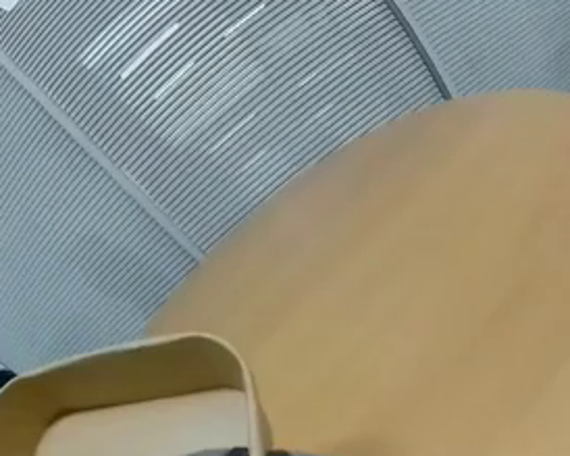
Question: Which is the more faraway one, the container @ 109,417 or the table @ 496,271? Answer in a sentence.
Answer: I think the table.

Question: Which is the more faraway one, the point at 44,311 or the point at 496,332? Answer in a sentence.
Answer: I think the point at 44,311.

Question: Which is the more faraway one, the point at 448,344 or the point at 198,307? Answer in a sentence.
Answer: I think the point at 198,307.

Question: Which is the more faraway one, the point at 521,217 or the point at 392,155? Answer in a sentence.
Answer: I think the point at 392,155.

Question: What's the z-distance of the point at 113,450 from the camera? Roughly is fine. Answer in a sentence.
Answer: Its depth is about 12 cm.

